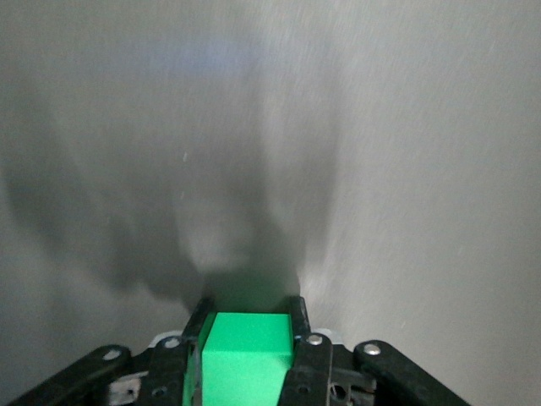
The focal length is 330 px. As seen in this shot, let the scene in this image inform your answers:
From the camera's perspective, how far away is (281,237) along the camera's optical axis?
14.7cm

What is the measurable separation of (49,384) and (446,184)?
0.164 m

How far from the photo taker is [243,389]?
0.120 m

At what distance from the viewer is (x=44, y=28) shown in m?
0.116

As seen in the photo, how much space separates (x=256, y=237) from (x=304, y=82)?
68 millimetres

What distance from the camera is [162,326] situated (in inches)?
6.10

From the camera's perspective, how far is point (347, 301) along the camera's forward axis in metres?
0.159

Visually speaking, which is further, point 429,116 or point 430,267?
point 430,267

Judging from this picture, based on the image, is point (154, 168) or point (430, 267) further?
point (430, 267)

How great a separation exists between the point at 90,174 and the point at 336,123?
4.02 inches

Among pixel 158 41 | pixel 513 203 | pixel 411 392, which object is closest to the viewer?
pixel 411 392

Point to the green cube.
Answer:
(246, 354)

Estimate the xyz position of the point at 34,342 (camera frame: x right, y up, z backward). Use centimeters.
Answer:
(-11.1, -6.3, -15.1)

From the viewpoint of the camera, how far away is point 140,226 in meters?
0.140

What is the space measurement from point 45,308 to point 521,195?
225mm

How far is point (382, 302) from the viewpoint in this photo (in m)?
0.161

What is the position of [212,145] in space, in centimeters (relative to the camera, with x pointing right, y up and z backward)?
(-2.5, 2.5, -13.3)

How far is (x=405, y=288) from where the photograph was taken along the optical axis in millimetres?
160
